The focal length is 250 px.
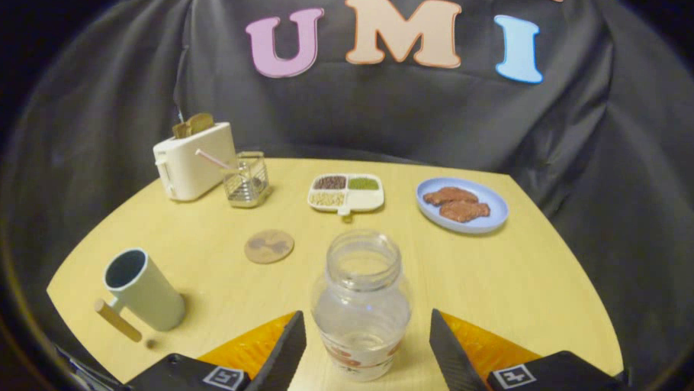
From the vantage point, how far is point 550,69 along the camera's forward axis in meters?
0.488

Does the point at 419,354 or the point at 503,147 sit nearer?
the point at 419,354

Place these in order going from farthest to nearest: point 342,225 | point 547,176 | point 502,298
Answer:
point 547,176 → point 342,225 → point 502,298

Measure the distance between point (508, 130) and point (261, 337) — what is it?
2.697ft

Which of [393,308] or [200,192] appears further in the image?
[200,192]

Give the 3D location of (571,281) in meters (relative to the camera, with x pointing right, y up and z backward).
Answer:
(0.374, -0.155, -0.267)

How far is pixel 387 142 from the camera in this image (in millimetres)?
787

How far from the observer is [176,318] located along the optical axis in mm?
242

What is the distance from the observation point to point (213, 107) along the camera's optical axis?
2.801 ft

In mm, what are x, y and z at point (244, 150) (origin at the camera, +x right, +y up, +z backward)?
(-410, 213, -930)

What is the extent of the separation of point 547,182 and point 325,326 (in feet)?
2.790

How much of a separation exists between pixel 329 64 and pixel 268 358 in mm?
815

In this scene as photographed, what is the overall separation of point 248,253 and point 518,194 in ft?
2.005

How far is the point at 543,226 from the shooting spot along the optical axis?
0.400 m

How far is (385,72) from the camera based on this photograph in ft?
2.172

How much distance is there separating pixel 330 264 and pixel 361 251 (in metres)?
0.020

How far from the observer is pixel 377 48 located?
623 mm

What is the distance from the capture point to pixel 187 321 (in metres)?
0.254

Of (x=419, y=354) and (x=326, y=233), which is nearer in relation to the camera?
(x=419, y=354)

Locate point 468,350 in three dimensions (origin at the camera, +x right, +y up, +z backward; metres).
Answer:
(0.053, -0.079, -0.081)

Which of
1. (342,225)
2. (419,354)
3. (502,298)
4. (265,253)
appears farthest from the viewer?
(342,225)

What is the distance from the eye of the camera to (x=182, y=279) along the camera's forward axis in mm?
322

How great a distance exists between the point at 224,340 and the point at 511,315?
14.86 inches
